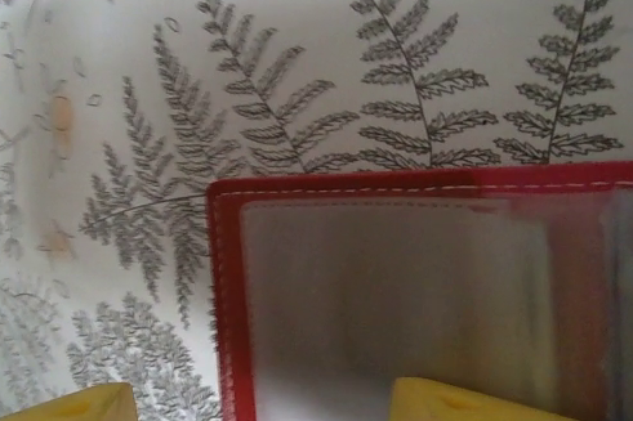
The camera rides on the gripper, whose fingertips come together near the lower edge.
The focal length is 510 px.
Is the shiny grey pocket at (399, 290) found on the right side of the jaws from the camera's view?
a) Yes
b) No

a) Yes

After a 2 centimeters push forward along its pointing axis, is the end effector still shy of the shiny grey pocket at (399, 290)?
a) No
b) Yes

a) No

Figure out if the end effector must move up or down in its own image frame to point at the shiny grey pocket at (399, 290).
a) up
b) down

a) up

